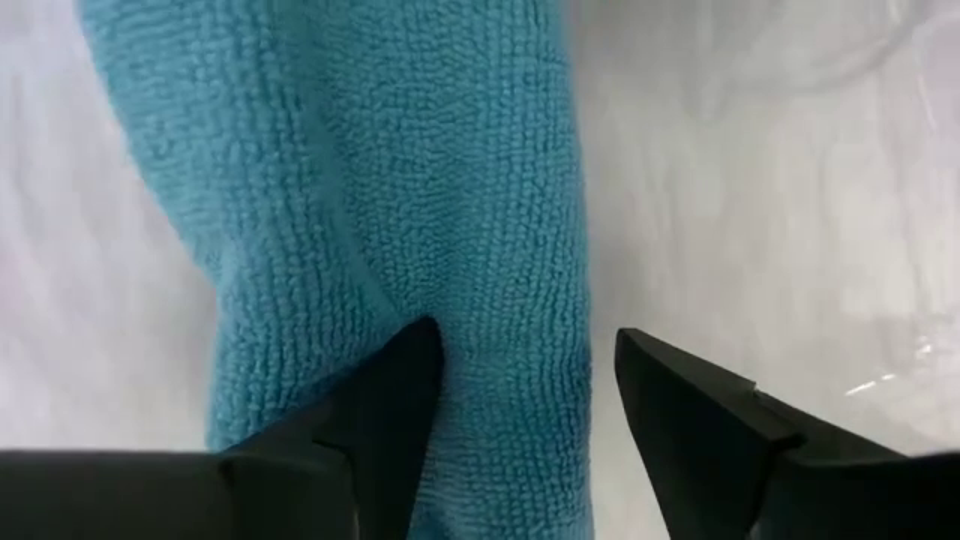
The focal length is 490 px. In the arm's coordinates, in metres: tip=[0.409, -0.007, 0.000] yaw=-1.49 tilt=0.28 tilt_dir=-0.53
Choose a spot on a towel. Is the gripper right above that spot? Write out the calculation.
Towel: pixel (351, 134)
Where the gripper would land: (529, 359)
Error right in the image ≈ -0.037 m
Error up in the image ≈ 0.050 m
Image right, in the arm's axes = (cos(yaw), sin(yaw)) = (cos(-1.49), sin(-1.49)) = (0.081, -0.997)
Image up, in the arm's axes = (-sin(yaw), cos(yaw)) = (0.997, 0.081)
Move = error right × image right + error up × image up = -0.037 × (0.081, -0.997) + 0.050 × (0.997, 0.081) = (0.047, 0.041) m
New position = tip + move = (0.409, -0.007) + (0.047, 0.041) = (0.456, 0.034) m
Length of the move = √(0.047² + 0.041²) = 0.062 m
Lined up (within 0.02 m)? 0.062 ≥ 0.02, so no
